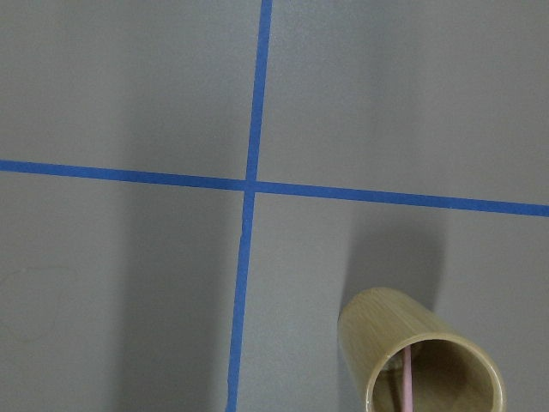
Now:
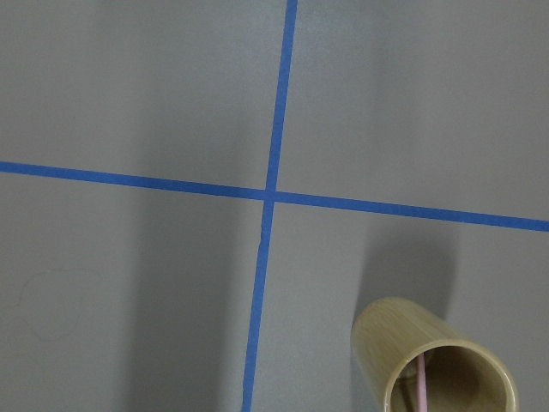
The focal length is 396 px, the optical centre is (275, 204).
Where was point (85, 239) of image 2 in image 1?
[60, 235]
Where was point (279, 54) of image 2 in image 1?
[256, 37]
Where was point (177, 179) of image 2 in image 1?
[154, 171]
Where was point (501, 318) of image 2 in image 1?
[491, 306]
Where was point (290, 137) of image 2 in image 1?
[270, 125]
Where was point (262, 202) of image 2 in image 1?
[242, 192]
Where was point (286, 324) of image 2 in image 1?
[271, 317]
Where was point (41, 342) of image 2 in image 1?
[20, 342]
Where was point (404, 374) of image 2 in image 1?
[392, 366]
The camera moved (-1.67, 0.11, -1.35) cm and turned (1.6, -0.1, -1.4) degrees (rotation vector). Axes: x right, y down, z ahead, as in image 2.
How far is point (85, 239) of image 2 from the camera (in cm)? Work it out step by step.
In image 1: (60, 235)
Lens distortion: small
With the camera's turn undone = (60, 235) rotated by (-1.6, 0.1, 1.4) degrees = (60, 241)
Parallax in x = 60 - 85 = -25 px
Pixels from centre = 60 - 275 = -215 px
Depth = (focal length * move right - pixels from centre * move ahead) / parallax = (396 * (-1.67) - (-215) * (-1.35)) / (-25) = (-661.32 - 290.25) / (-25) = -951.57 / (-25) = 38.1 cm
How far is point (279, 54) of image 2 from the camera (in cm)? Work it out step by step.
In image 1: (256, 37)
Lens distortion: small
With the camera's turn undone = (256, 37) rotated by (-1.6, 0.1, 1.4) degrees = (261, 49)
Parallax in x = 261 - 279 = -18 px
Pixels from centre = 261 - 275 = -14 px
Depth = (focal length * move right - pixels from centre * move ahead) / parallax = (396 * (-1.67) - (-14) * (-1.35)) / (-18) = (-661.32 - 18.9) / (-18) = -680.22 / (-18) = 37.8 cm
